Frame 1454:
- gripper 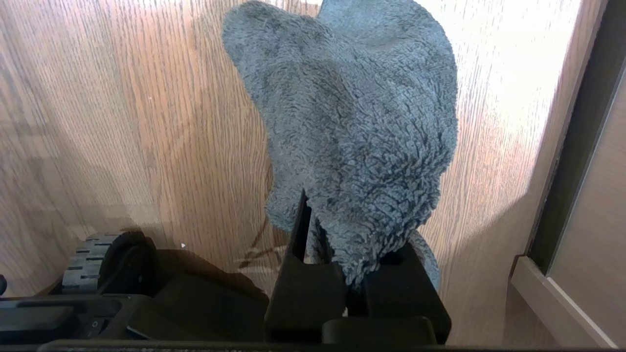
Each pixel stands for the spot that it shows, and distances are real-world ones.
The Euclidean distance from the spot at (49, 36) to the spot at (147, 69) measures 12.6 centimeters.
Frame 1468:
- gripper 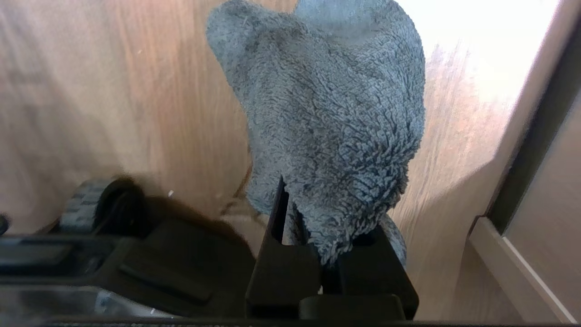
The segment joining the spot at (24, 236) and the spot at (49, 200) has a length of 21.9 centimeters.
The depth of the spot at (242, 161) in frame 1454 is 47.6 centimeters.
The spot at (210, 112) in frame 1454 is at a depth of 44.6 centimeters.
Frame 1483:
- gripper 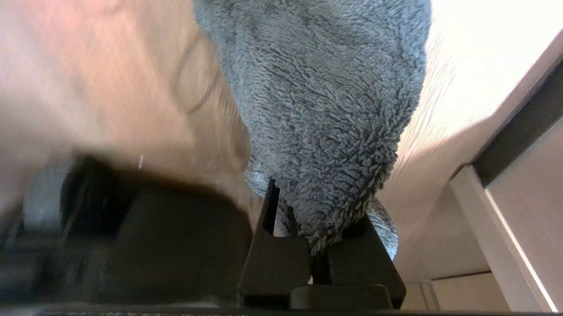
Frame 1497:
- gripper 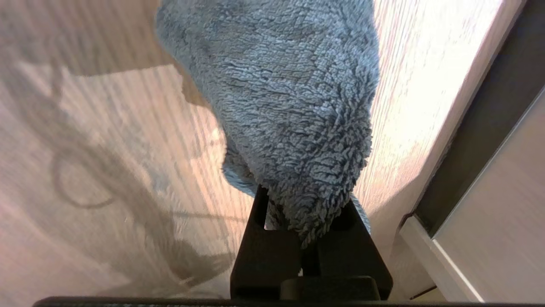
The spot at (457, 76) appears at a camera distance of 30.3 centimeters.
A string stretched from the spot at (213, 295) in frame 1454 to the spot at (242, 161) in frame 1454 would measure 21.6 centimeters.
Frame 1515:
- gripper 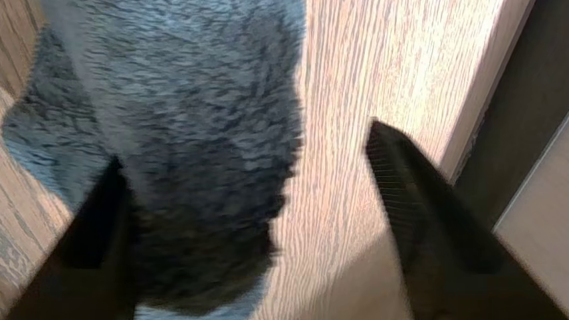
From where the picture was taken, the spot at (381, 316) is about 69.7 centimeters away.
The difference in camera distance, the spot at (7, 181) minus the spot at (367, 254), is -29.5 centimeters.
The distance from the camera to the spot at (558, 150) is 34.0 centimeters.
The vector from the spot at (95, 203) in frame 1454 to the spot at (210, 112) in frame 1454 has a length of 25.3 centimeters.
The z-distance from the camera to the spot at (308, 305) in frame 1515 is 52.3 centimeters.
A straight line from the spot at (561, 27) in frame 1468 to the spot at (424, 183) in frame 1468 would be 28.6 centimeters long.
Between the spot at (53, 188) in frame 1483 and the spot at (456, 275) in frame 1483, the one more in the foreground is the spot at (53, 188) in frame 1483.
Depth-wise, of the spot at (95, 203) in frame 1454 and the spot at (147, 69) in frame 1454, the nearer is the spot at (147, 69) in frame 1454.
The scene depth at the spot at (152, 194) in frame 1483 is 49.7 centimeters.
